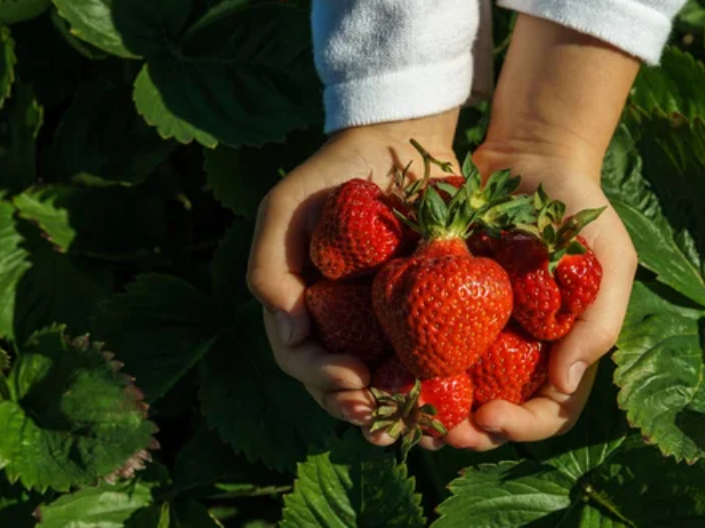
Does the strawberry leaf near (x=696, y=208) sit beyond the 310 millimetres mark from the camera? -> yes
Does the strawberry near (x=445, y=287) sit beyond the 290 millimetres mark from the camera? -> yes
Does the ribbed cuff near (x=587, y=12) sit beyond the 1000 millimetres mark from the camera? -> no
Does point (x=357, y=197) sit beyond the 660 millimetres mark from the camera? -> no
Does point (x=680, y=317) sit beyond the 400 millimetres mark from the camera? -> yes
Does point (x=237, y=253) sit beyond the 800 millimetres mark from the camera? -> no
